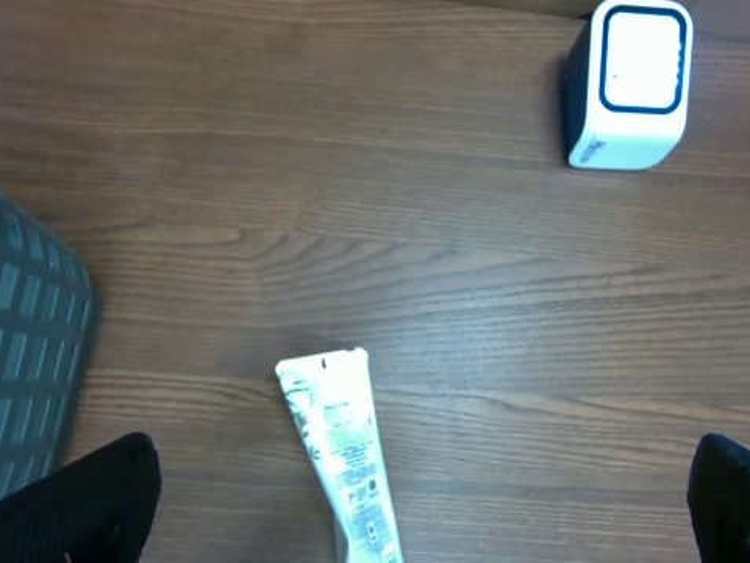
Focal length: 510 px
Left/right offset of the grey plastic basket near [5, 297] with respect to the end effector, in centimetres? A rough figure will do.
left: 22

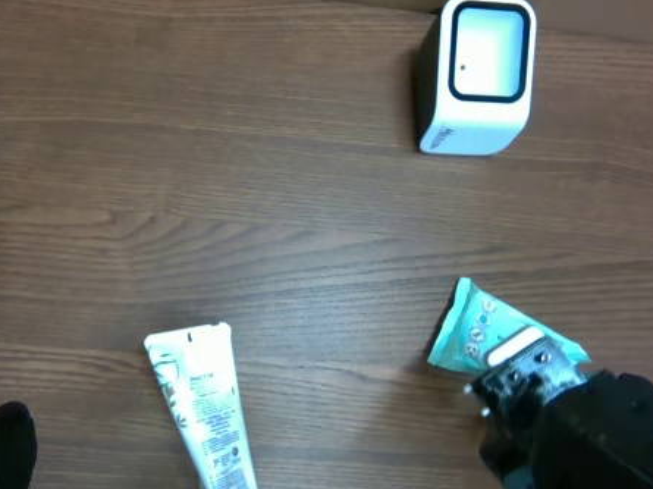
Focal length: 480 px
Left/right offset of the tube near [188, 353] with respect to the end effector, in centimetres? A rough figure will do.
left: 7

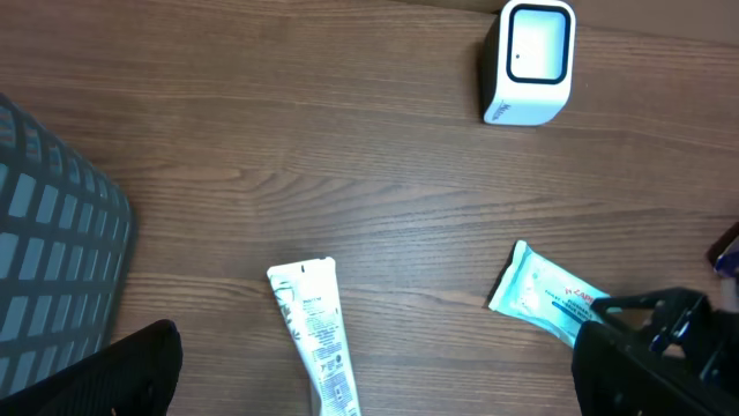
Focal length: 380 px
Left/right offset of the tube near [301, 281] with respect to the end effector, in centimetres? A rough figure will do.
left: 7

